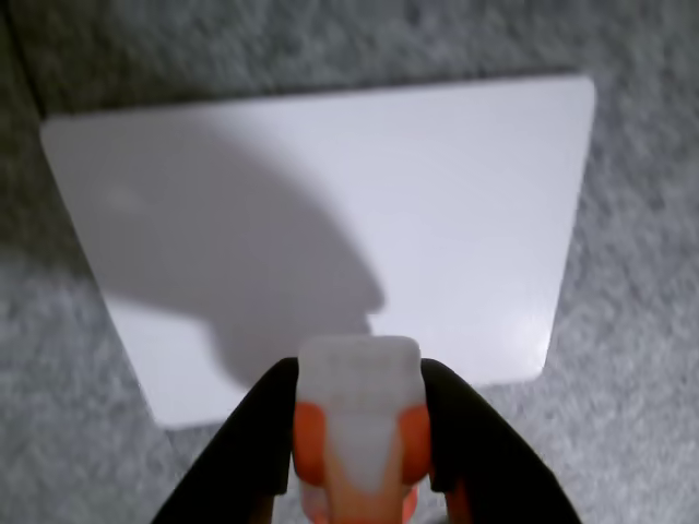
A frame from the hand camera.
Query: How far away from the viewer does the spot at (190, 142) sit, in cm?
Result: 9.9 cm
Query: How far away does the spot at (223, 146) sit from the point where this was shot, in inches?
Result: 3.9 in
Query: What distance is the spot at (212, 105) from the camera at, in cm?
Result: 9.6 cm
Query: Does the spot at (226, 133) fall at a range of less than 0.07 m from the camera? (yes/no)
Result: No
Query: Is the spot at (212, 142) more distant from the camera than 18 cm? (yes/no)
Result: No
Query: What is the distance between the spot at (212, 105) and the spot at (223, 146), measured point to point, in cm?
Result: 1.4 cm
